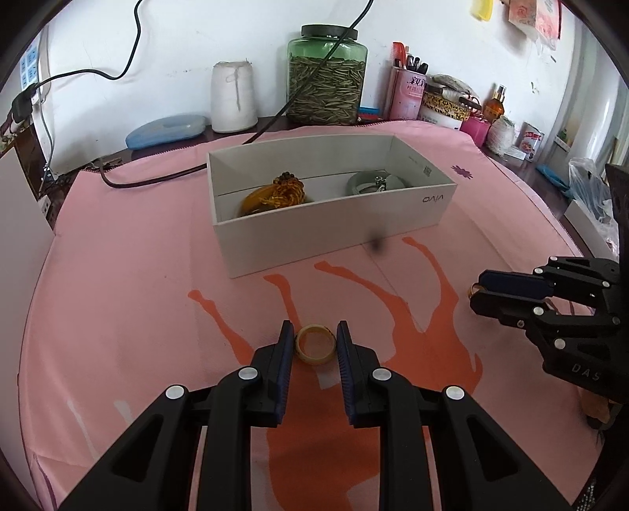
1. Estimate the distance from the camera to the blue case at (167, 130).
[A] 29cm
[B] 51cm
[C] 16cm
A
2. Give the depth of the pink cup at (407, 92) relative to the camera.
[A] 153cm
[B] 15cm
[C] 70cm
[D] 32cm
D
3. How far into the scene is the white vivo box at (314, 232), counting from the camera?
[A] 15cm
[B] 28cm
A
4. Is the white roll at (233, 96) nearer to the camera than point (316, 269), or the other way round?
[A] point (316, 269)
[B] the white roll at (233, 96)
A
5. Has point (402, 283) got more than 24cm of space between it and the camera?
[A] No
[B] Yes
A
